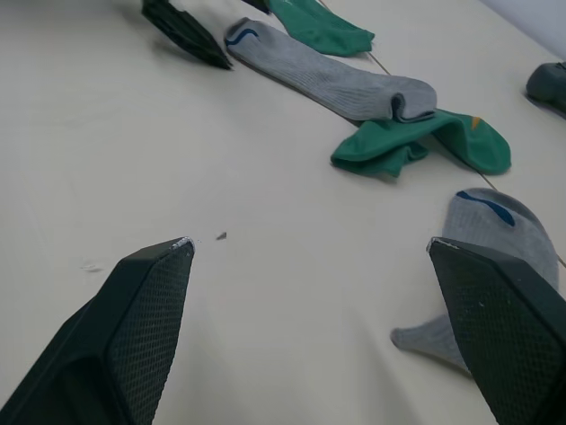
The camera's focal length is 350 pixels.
Let me know the depth of point (133,275). Use mm. Answer: About 70 mm.
Need the farther of point (292,66) and point (459,292) from the camera. Answer: Point (292,66).
Can you tell if point (279,39) is closer to the camera than point (139,261)? (Y/N) Answer: N
What's the camera's distance to point (235,234), in mm? Answer: The depth is 183 mm.
Calculate the distance from point (459,292) to point (509,377). Use mm. Answer: I'd say 24 mm.
please estimate depth for point (509,377)
Use mm. Answer: 68 mm, roughly.
how far apart point (279,39) and point (139,261)
Use mm. Answer: I'd say 299 mm.
